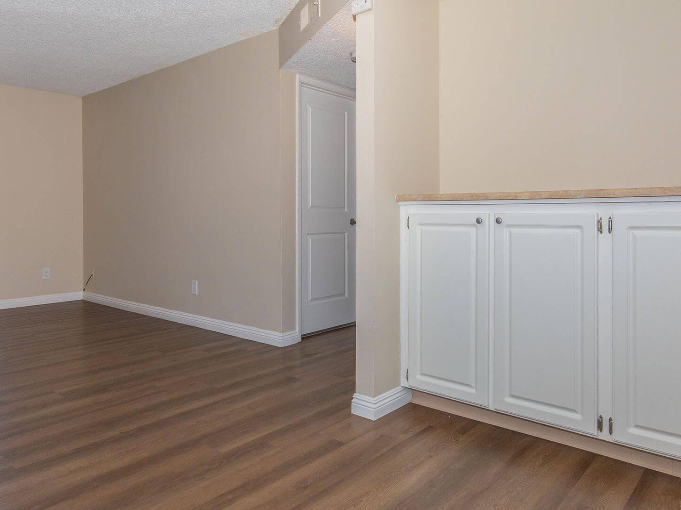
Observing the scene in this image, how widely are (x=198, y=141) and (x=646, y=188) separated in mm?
3777

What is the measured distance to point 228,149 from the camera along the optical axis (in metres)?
4.33

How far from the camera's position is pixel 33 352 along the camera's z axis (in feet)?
12.8

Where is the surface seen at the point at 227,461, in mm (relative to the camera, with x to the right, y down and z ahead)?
(-414, 767, 2089)

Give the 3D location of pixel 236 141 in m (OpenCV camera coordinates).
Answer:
(-0.83, -0.93, 4.25)

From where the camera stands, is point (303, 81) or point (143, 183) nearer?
point (303, 81)

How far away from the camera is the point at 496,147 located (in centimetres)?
254

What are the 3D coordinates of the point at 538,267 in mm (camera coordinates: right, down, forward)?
(791, 47, 2009)

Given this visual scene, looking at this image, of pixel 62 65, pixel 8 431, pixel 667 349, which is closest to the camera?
pixel 667 349

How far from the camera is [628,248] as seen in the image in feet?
5.74

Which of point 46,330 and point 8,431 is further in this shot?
point 46,330

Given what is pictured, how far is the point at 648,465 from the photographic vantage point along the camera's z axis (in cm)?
185

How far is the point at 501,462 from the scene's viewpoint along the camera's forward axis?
196cm

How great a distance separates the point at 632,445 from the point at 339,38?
8.53ft

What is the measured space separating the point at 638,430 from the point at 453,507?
706mm

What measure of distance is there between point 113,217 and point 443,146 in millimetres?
4192

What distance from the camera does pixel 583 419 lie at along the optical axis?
1913mm

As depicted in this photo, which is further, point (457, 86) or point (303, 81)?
point (303, 81)

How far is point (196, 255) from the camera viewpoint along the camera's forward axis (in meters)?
4.68

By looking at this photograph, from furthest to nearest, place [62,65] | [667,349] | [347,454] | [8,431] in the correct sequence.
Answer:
[62,65], [8,431], [347,454], [667,349]

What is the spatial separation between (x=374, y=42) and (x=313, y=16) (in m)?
0.96

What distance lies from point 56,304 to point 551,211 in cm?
563

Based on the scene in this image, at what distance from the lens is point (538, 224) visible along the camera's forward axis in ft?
6.55
